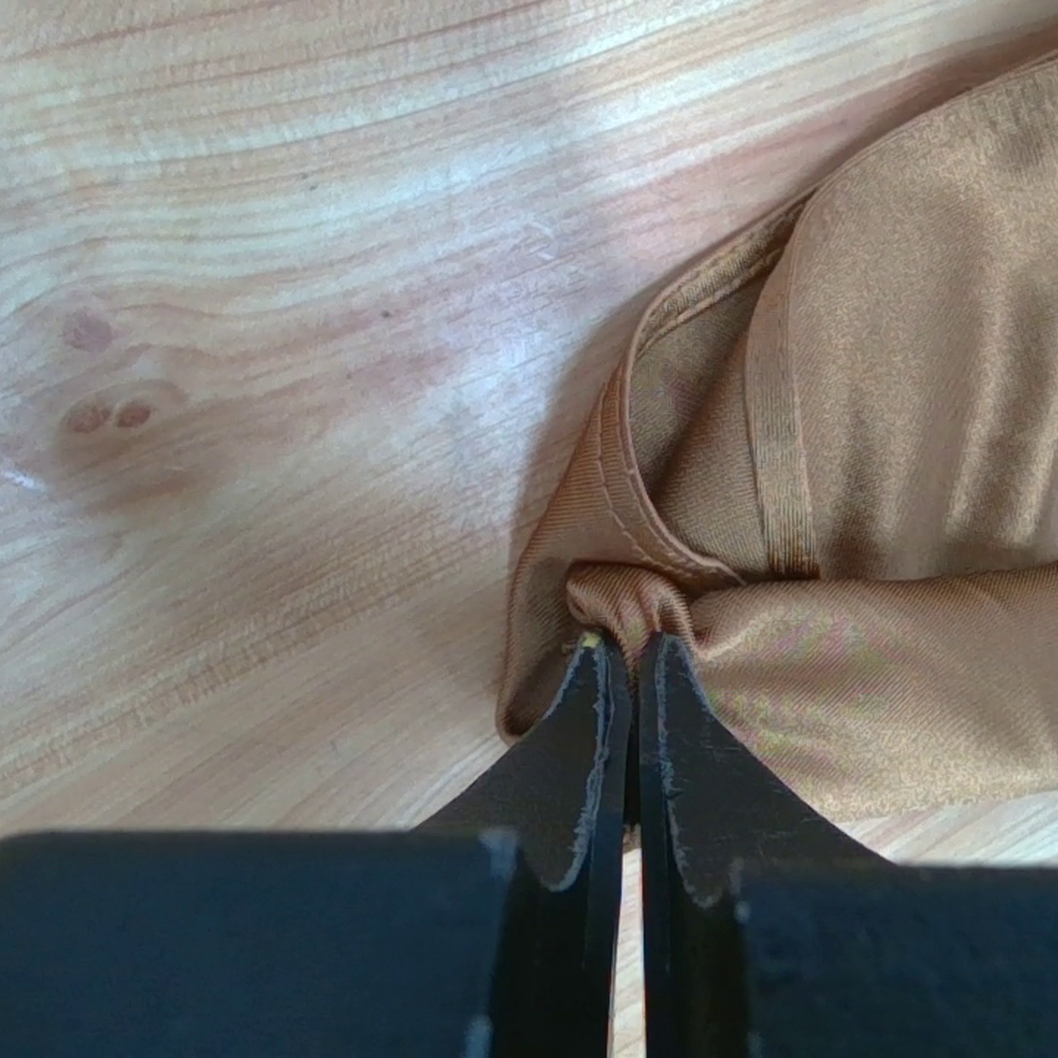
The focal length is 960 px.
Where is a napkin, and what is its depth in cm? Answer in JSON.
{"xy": [1055, 375], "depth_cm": 18.6}
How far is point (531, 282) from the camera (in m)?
0.14
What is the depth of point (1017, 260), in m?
0.18
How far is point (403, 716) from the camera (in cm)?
15.2
